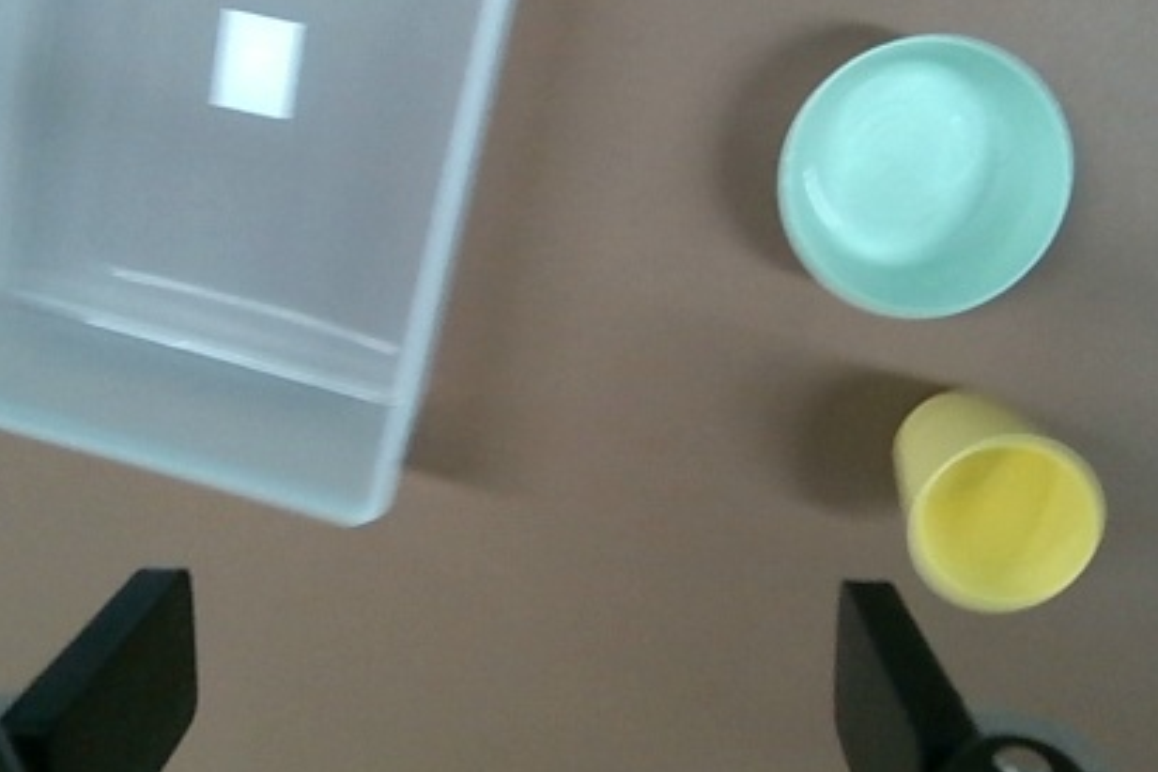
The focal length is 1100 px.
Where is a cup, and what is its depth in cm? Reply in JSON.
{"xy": [1001, 502], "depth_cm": 50.2}
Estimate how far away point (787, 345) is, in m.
0.524
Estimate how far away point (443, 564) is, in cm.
56.1
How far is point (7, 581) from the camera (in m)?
0.580
